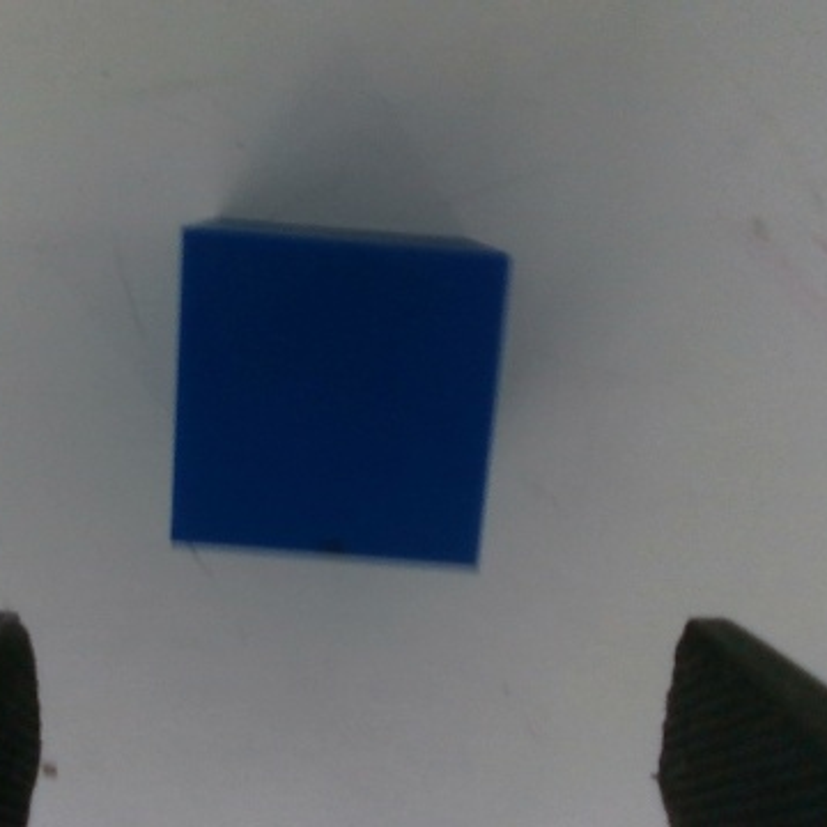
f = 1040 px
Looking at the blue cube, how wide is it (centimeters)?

about 4.8 cm

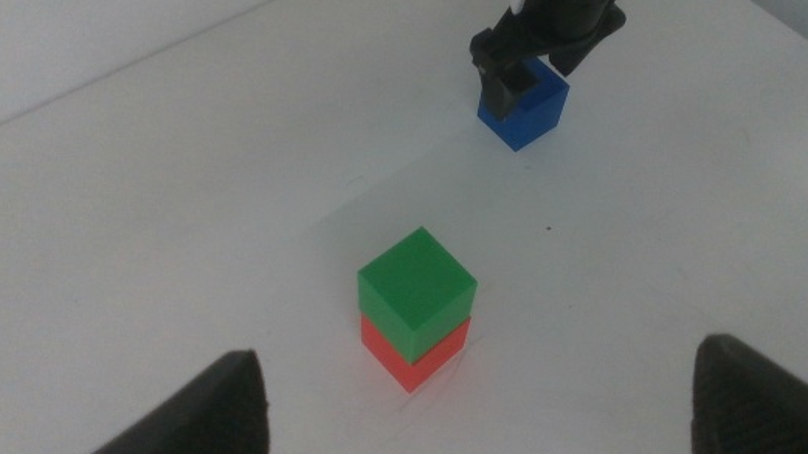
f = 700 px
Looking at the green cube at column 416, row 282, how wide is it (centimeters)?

about 6.4 cm

